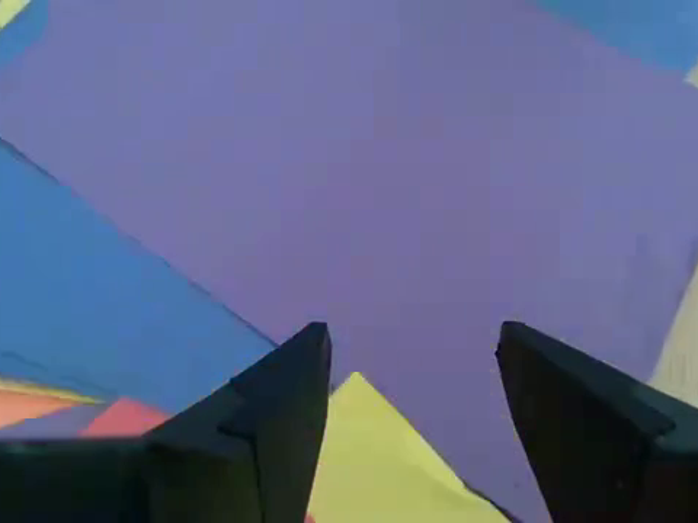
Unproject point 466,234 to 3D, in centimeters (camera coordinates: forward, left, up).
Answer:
(20.0, -5.0, 1.2)

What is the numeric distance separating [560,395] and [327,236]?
135 millimetres

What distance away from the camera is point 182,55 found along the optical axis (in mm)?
241

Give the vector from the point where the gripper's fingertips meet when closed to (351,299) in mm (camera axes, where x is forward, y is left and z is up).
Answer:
(78, 16, 5)

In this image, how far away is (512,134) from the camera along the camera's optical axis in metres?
0.223

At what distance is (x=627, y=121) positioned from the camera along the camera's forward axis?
22.7 centimetres

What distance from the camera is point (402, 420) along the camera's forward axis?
0.553 ft

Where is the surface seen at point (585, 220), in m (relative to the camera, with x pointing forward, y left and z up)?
(0.203, -0.105, 0.019)

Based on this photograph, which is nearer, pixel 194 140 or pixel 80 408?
pixel 80 408

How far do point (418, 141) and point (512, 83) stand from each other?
0.211ft

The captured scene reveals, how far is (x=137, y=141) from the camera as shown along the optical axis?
219 mm

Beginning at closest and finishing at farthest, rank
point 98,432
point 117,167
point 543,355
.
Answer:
point 543,355 → point 98,432 → point 117,167

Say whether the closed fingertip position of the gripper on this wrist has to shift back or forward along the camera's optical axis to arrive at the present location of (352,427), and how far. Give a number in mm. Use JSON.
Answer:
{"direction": "forward", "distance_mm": 59}

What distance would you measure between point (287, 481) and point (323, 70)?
21.1 cm

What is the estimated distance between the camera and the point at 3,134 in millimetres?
218

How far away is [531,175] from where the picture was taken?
0.699 feet

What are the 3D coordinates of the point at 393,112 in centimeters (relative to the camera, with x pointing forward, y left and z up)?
(22.7, -2.2, 7.2)

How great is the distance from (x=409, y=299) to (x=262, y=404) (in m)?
0.126

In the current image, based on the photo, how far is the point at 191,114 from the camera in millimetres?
226

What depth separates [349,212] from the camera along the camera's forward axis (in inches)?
8.02

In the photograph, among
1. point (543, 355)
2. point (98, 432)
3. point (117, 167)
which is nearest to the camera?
point (543, 355)

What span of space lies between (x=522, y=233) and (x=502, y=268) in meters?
0.020

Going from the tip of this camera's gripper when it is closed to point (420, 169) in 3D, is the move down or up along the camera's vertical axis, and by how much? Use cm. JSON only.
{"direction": "up", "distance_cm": 6.2}

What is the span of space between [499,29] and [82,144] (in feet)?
0.714

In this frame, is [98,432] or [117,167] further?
[117,167]

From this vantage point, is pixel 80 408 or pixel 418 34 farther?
pixel 418 34

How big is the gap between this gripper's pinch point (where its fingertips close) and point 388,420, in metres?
0.071
